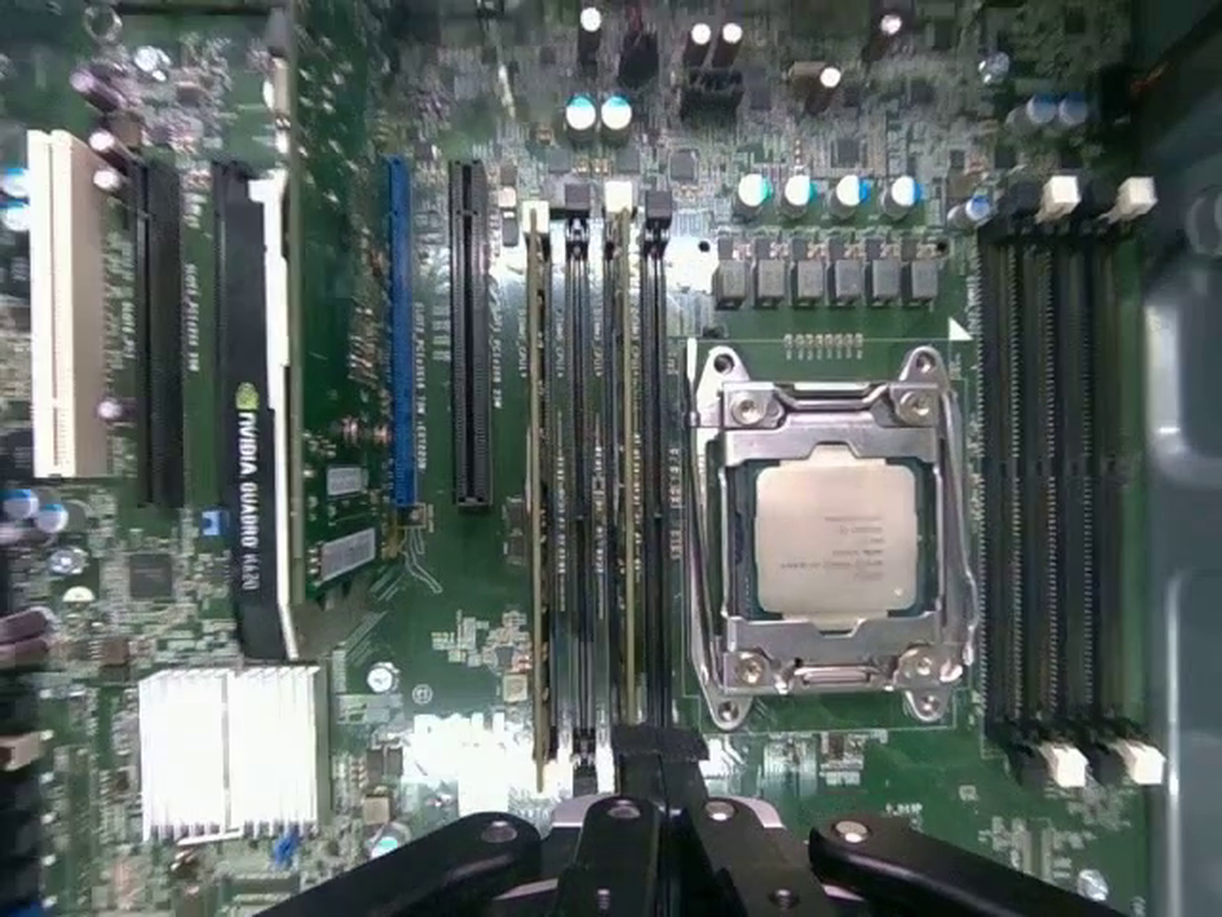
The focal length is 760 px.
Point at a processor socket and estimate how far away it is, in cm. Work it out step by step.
Location: (837, 541)
Edge pixels: (831, 383), (831, 690)
Apparent size = 690 - 383 = 307 px
True size ~ 8.3 cm
Depth = focal length * true size / apparent size = 760 * 8.3 / 307 = 20.5 cm
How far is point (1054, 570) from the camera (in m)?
0.208
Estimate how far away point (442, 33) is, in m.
0.203
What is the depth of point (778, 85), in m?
0.207
